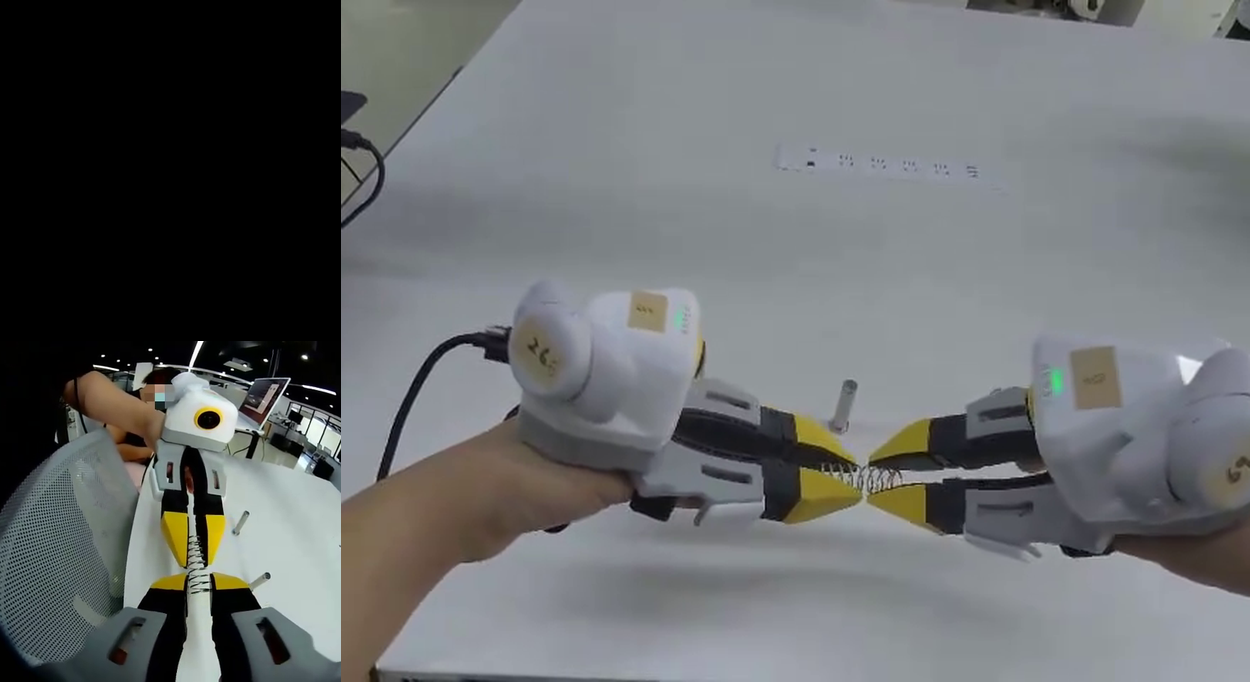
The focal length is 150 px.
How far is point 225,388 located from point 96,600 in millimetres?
5874

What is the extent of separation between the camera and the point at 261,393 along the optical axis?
0.391 m

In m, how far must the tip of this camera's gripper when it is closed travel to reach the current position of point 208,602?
0.097

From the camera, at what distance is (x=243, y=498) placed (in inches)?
14.15

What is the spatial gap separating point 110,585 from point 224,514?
26.5cm

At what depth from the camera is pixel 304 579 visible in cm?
18.9

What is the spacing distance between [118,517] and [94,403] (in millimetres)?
235

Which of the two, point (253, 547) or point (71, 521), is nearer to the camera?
point (71, 521)

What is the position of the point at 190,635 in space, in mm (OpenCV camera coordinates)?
(18, 165, 149)

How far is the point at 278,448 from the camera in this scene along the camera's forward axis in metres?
3.455

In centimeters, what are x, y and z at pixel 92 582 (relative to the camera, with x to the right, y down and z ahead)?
(-11.4, 9.8, 17.4)

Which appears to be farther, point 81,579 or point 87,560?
point 87,560

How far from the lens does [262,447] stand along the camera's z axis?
332.9 centimetres

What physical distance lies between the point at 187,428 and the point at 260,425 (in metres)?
0.426

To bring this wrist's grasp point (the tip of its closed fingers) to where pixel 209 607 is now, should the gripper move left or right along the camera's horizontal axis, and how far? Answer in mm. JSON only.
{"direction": "right", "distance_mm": 26}

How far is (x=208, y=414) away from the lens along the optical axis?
0.116 metres

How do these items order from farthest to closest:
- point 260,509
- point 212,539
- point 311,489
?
1. point 311,489
2. point 260,509
3. point 212,539

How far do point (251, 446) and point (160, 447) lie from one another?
2.196 feet

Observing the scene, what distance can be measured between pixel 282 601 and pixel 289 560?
0.096 meters

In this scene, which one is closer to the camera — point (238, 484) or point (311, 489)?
point (238, 484)

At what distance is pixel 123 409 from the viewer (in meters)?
0.212

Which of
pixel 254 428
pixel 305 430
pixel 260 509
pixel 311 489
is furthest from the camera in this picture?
pixel 305 430

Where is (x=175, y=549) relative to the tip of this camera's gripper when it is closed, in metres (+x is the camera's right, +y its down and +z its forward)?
(-0.020, -0.029, -0.003)

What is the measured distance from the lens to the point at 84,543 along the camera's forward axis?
7.35 inches

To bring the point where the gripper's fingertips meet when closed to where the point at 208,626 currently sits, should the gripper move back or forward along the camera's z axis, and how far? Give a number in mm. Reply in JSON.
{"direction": "forward", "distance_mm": 33}

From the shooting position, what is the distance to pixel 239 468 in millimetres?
490

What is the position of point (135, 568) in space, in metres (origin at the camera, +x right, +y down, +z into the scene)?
(-0.057, 0.087, 0.220)
